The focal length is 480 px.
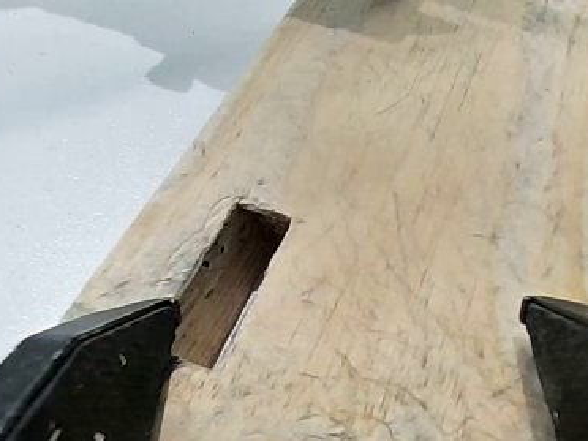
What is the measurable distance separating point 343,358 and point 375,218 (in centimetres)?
3.5

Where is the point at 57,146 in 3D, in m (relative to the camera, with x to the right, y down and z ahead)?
(-0.072, -0.022, 0.163)

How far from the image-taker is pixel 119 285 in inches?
4.23

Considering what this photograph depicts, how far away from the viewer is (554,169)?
0.391 feet

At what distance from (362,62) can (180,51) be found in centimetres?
7.9

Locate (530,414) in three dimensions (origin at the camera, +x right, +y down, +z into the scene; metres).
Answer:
(0.046, 0.037, 0.084)

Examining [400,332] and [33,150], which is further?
[33,150]

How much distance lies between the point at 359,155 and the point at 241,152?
3.0 cm

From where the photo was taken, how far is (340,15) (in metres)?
0.155

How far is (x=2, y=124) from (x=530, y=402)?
172 mm

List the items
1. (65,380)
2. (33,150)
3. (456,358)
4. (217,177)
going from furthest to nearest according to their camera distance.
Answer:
(33,150), (217,177), (456,358), (65,380)

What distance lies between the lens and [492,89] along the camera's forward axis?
13.6 centimetres

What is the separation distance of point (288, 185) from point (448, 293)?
0.046 metres

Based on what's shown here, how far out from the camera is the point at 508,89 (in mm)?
136

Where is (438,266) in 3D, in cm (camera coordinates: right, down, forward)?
(3.2, 1.0, 10.3)

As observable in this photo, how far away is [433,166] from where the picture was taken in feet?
0.394

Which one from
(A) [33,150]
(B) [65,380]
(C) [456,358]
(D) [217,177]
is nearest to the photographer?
(B) [65,380]

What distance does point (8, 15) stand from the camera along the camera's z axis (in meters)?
0.206

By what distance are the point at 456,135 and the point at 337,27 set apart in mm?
52

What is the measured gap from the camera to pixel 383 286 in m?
0.101

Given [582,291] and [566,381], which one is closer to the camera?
[566,381]

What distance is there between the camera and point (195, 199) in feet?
0.390

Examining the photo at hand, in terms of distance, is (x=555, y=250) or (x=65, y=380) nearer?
(x=65, y=380)
